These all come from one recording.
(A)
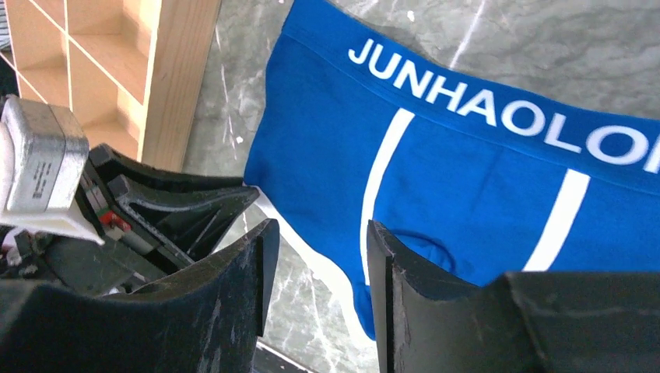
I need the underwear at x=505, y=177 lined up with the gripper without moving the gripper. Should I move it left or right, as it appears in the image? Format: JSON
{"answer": "left"}

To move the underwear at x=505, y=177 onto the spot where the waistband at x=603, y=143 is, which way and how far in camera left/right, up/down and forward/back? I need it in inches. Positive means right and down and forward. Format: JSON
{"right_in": 1.1, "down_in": -0.6, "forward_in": -1.3}

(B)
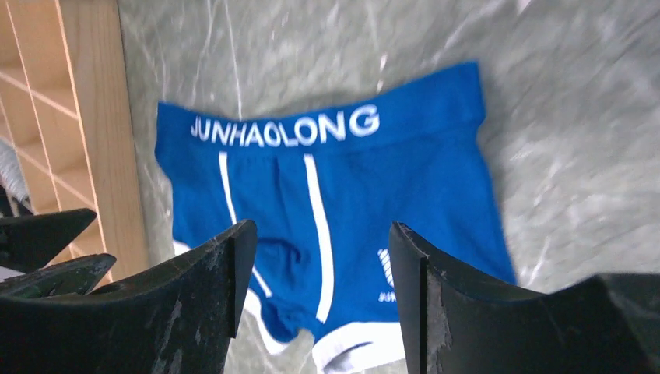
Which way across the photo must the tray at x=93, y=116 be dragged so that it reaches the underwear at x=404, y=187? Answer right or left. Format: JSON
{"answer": "right"}

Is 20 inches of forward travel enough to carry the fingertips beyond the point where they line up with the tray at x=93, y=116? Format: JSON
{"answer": true}

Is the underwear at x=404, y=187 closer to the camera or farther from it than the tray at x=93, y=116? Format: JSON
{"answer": "closer"}

